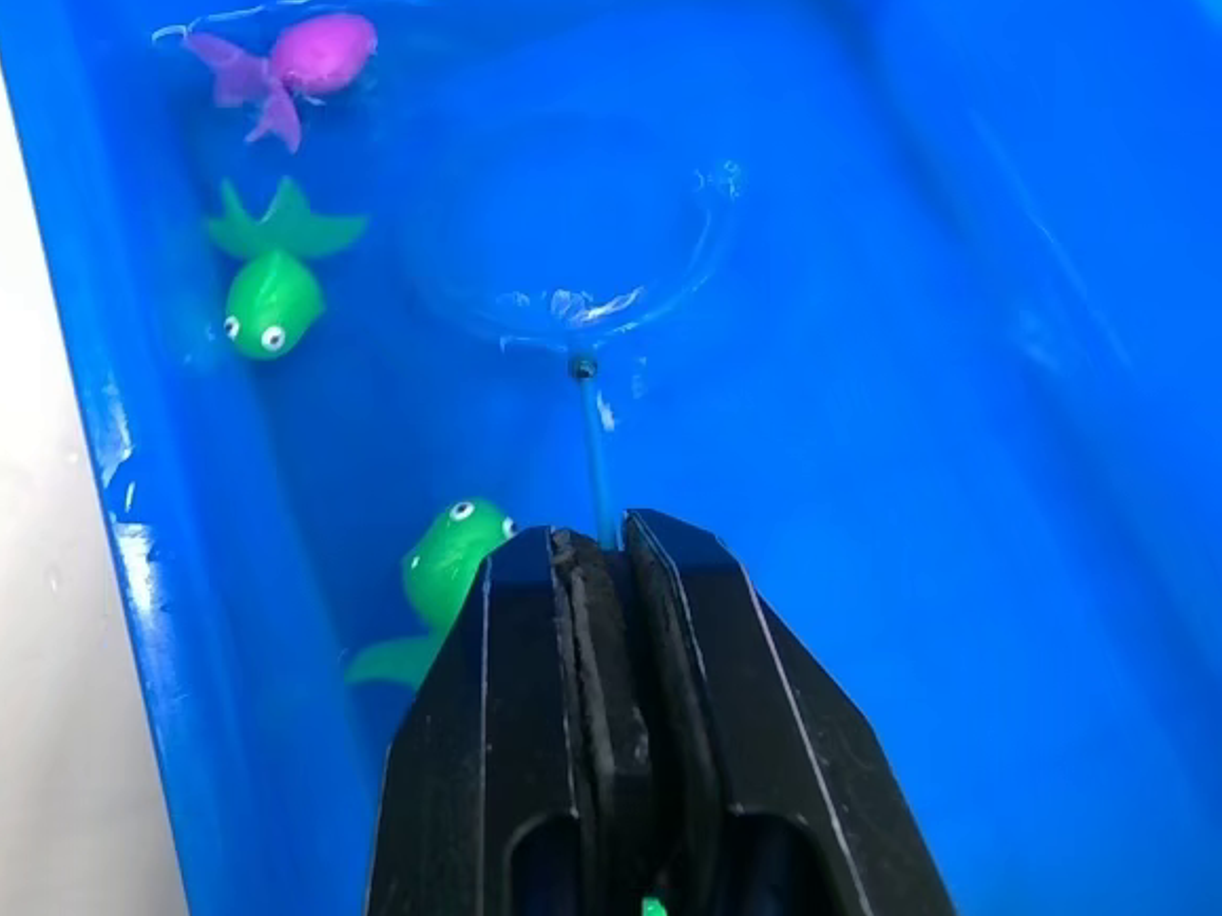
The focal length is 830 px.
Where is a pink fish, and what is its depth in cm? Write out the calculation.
Location: (304, 60)
Endpoints: (279, 36), (295, 151)
Span in the image = √((295 − 279)² + (151 − 36)²) = 116 px
Actual span ≈ 2.7 cm
Distance from the camera = focal length × actual span / span in the image = 830 × 2.7 / 116 = 19.3 cm
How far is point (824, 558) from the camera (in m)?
0.16
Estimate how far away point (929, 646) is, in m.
0.16
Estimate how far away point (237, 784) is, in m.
0.10
